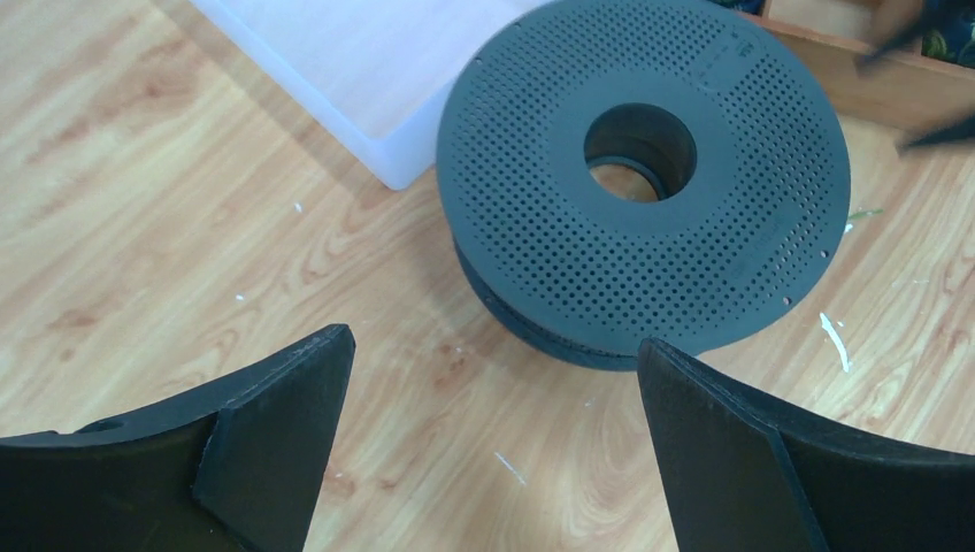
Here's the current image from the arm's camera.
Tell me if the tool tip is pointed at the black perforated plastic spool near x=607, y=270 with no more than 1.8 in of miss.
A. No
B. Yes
A
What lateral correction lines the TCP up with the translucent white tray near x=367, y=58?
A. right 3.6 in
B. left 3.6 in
B
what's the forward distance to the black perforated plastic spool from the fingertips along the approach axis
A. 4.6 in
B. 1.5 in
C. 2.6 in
C
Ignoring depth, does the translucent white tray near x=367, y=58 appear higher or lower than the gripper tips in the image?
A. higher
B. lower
A
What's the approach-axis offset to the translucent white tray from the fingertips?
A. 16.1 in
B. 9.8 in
B
